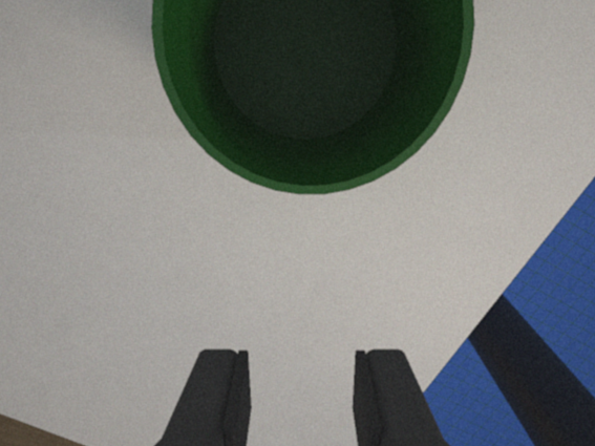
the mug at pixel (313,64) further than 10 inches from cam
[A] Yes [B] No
[B]
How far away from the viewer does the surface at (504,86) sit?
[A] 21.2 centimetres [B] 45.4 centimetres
[A]
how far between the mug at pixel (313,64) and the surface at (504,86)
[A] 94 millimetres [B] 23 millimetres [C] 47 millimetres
[A]
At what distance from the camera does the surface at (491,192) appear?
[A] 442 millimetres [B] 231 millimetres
[B]
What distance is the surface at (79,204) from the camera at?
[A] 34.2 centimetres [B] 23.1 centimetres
[B]
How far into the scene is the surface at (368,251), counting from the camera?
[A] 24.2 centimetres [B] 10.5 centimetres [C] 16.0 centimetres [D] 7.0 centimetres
[A]
